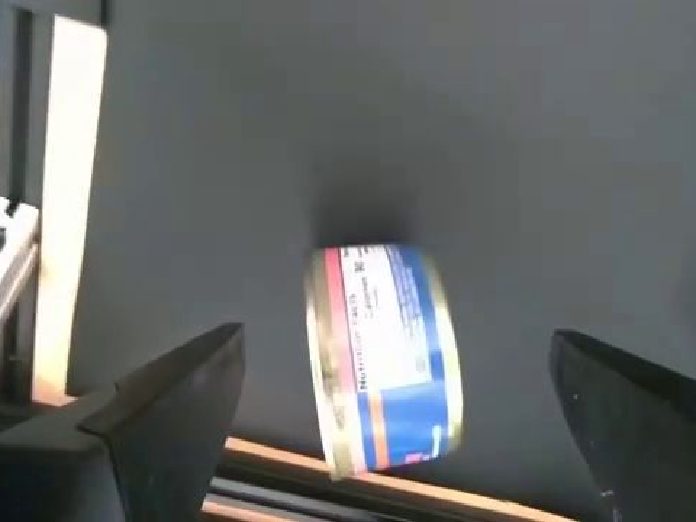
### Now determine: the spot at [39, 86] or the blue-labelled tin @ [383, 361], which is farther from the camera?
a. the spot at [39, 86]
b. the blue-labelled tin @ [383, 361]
a

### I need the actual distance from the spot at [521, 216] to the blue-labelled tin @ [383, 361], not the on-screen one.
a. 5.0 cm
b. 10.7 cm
b

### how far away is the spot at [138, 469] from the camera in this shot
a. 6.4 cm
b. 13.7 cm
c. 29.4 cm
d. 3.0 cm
a

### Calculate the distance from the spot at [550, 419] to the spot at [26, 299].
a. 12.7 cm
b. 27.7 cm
b

